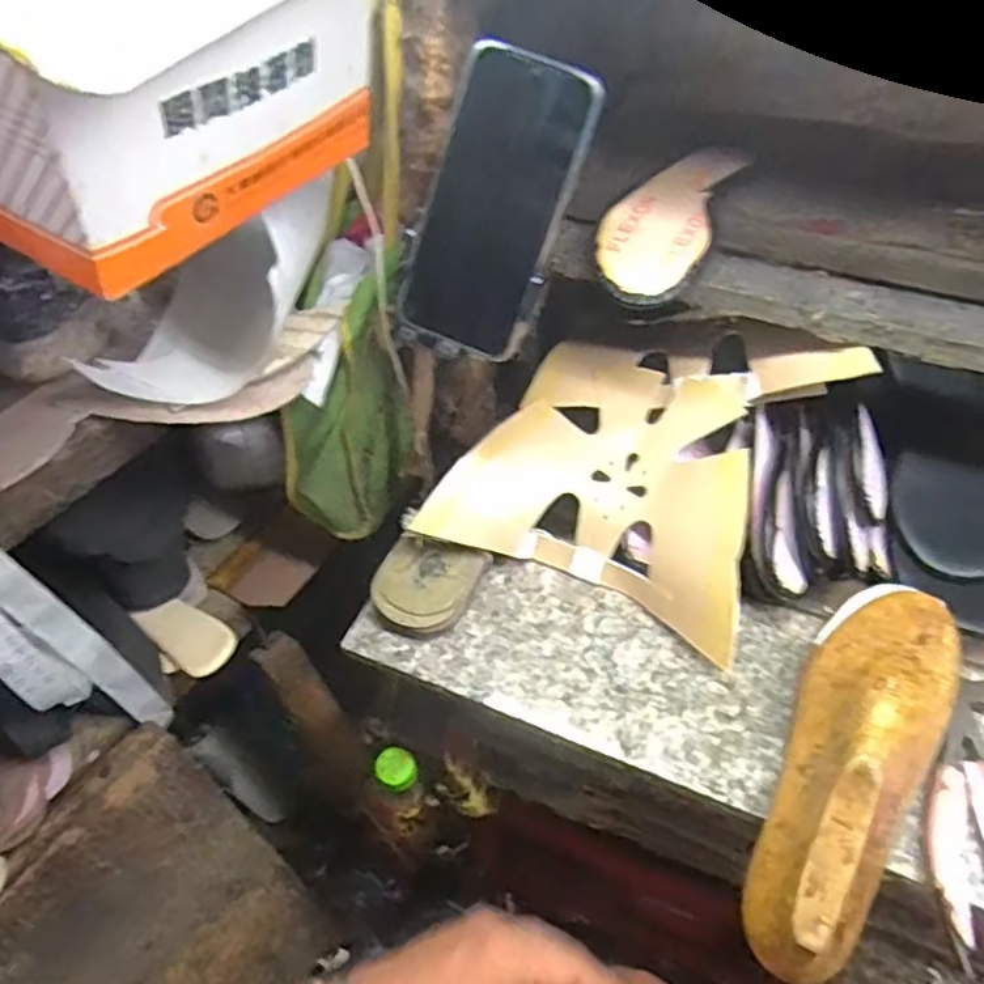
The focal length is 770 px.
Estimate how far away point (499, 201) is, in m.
0.46
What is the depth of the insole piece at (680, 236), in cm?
57.0
